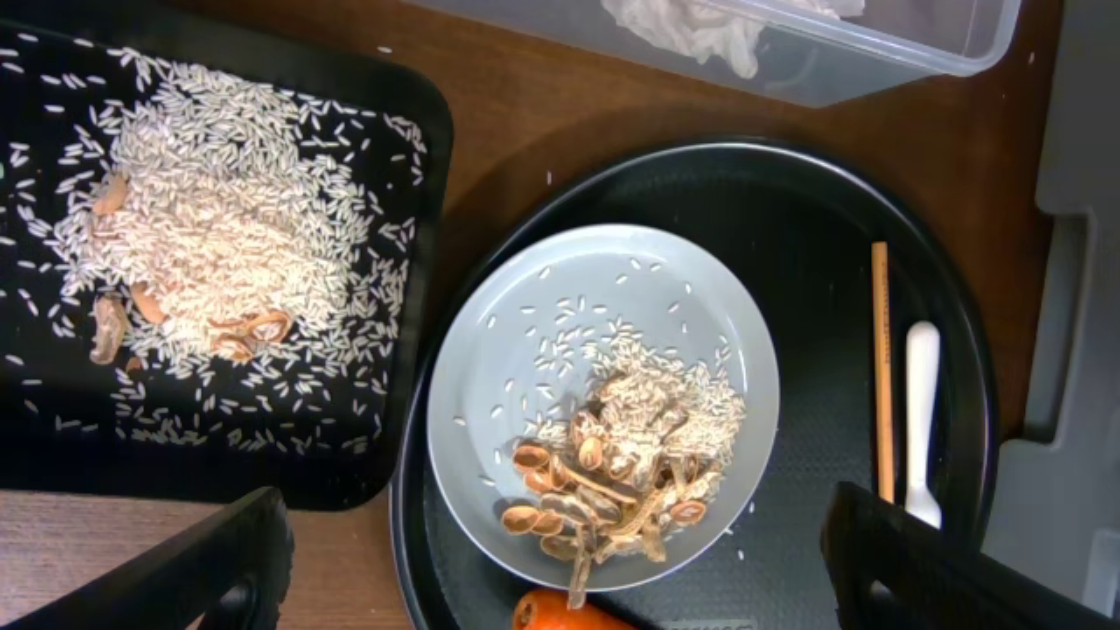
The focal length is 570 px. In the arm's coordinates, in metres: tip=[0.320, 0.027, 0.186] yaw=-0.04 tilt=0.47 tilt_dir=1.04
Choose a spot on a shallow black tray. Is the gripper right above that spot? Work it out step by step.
Shallow black tray: at (53, 403)
Where the gripper would land: (468, 369)
Offset right in the image ~ -0.176 m
Offset up in the image ~ -0.012 m
Image right, in the arm's axes = (cos(yaw), sin(yaw)) = (cos(-0.04), sin(-0.04)) = (0.999, -0.040)
Image up, in the arm's axes = (-sin(yaw), cos(yaw)) = (0.040, 0.999)
Move = offset right * image right + offset up * image up = -0.176 * (0.999, -0.040) + (-0.012) * (0.040, 0.999) = (-0.176, -0.005) m
New position = tip + move = (0.320, 0.027) + (-0.176, -0.005) = (0.144, 0.022) m
Length of the move = sqrt((-0.176)**2 + (-0.005)**2) = 0.176 m
Lined up (within 0.02 m)? 0.176 >= 0.02, so no
